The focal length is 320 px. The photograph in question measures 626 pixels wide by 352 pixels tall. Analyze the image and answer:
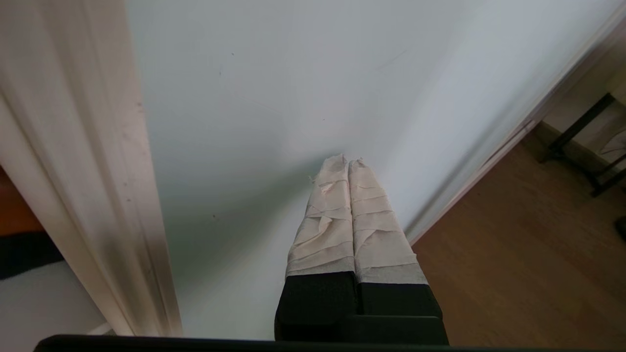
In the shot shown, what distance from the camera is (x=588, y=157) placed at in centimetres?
180.3

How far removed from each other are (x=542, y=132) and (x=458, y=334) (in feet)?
5.156

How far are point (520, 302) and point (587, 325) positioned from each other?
0.806 feet

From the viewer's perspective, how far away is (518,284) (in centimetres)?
115.2

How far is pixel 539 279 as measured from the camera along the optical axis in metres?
1.191

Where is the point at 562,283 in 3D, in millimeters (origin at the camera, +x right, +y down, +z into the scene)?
(960, 393, 1201)

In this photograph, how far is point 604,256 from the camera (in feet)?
4.437

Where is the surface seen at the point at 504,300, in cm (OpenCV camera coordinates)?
(67.3, 41.8, 109.5)

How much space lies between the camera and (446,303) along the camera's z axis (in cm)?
104.3

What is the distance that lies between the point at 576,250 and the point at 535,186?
0.367 meters

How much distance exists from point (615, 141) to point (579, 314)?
114.8 cm

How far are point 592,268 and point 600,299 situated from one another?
151mm

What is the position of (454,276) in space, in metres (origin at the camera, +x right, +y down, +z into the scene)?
(0.506, 0.342, 1.121)

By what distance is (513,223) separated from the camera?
1.371 m

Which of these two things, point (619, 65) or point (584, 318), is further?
point (619, 65)

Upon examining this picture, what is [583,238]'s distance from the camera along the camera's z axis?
1.402 m

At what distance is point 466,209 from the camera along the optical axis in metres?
1.365

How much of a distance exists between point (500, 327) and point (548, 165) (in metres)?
1.159

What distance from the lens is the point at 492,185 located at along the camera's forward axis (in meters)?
1.516
